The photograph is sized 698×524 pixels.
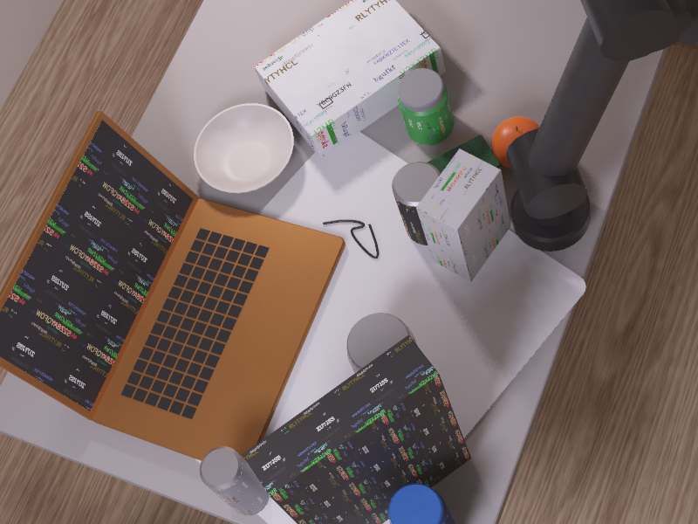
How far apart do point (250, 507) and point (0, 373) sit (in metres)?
1.213

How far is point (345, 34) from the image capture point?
174.1 cm

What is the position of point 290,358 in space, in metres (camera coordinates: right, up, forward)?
(-0.077, -0.128, 1.590)

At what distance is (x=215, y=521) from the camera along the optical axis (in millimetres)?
2294

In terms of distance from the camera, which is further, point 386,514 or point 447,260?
point 447,260

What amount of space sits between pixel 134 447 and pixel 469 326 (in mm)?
475

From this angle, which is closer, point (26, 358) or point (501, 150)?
point (26, 358)

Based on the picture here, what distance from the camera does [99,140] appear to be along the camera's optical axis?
158.0 cm

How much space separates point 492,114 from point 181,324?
53.0 centimetres

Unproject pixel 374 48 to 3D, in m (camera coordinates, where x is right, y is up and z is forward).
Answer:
(0.037, 0.307, 1.719)

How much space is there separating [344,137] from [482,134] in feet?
0.654

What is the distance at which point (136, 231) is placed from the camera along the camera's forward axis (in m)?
1.642

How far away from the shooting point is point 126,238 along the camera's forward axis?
1.630 meters

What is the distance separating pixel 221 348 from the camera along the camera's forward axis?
5.302 feet

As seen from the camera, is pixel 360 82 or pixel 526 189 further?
pixel 360 82

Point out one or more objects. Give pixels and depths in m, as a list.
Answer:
- bowl (243,148): 1.763 m
- can (233,480): 1.404 m

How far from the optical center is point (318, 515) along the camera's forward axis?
1328mm

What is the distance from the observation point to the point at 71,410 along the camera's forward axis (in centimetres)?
163.8
